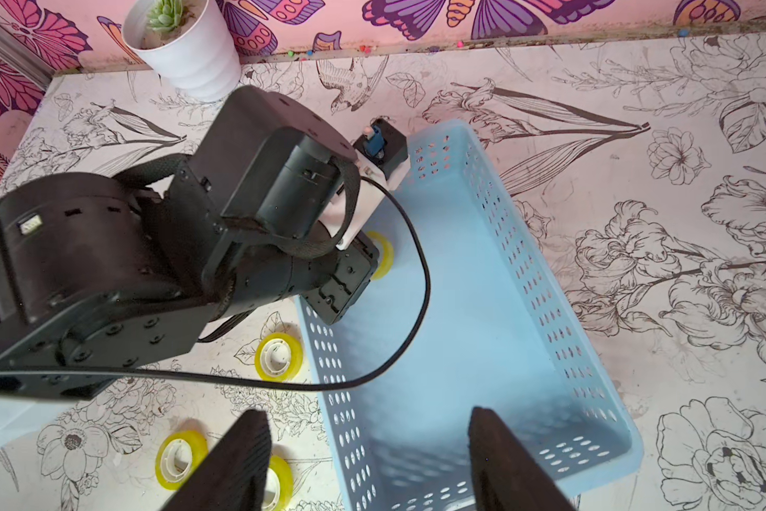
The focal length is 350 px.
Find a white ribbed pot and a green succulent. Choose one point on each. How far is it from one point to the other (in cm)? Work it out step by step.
White ribbed pot: pixel (196, 62), depth ≈ 48.0 cm
Green succulent: pixel (168, 9), depth ≈ 46.8 cm
Difference across the image ≈ 6.7 cm
Depth difference = 48.0 - 46.8 = 1.2 cm
Distance = √(difference across the image² + depth difference²) = √(6.7² + 1.2²) = 6.8 cm
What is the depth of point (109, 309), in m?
0.131
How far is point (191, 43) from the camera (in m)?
0.456
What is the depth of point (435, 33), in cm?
51.4
